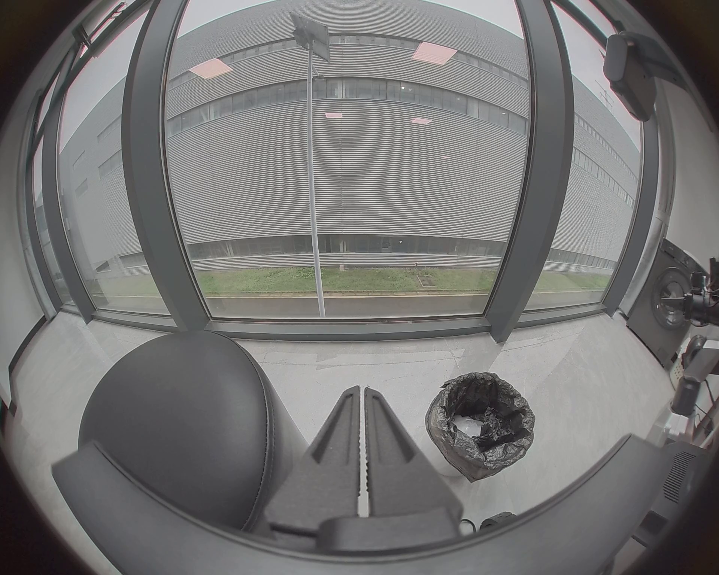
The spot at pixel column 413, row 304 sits 845 millimetres from the camera.
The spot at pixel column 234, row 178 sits 535 millimetres from the camera.
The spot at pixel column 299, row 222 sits 639 millimetres from the camera.
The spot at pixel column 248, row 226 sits 628 millimetres from the camera.
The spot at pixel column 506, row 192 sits 603 millimetres from the camera.
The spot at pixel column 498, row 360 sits 702 millimetres from the camera.
